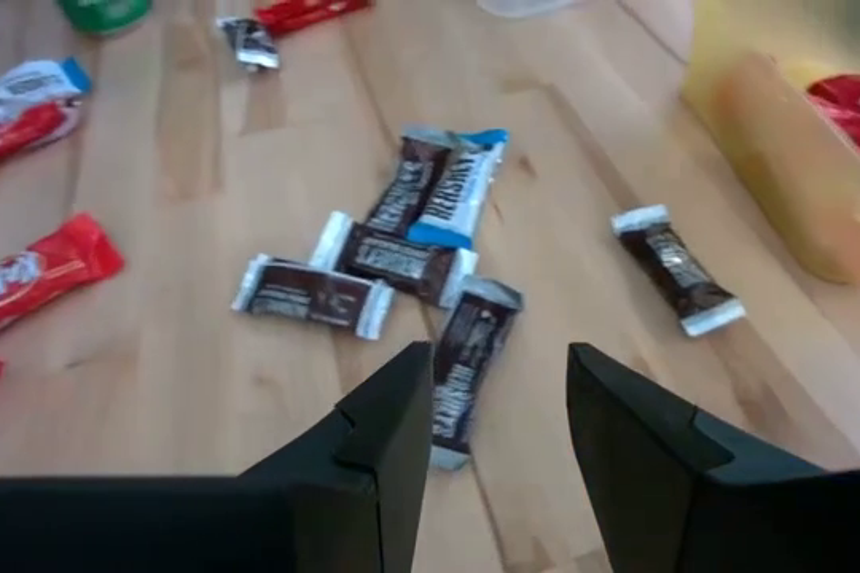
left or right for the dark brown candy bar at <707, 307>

Right.

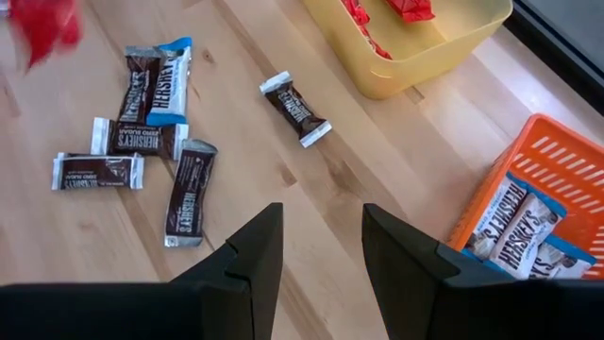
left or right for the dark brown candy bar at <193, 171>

Left.

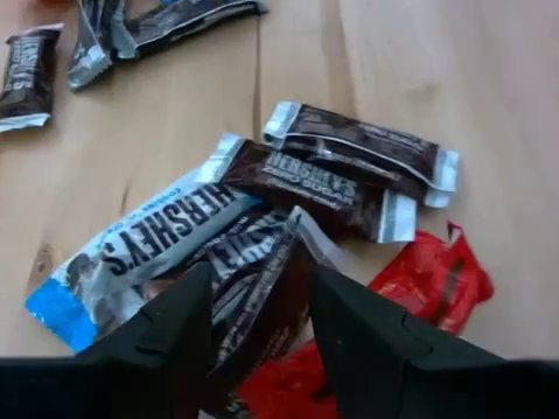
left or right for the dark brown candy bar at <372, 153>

Right.

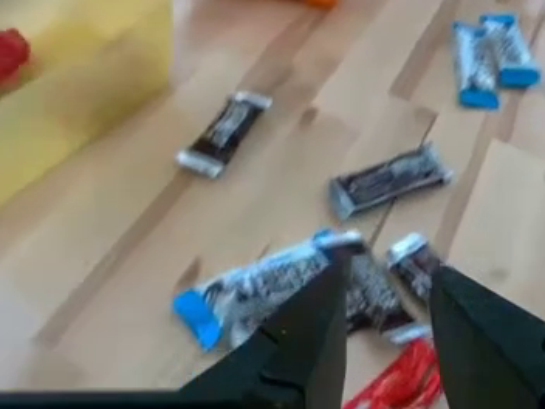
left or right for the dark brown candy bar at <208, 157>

Left.

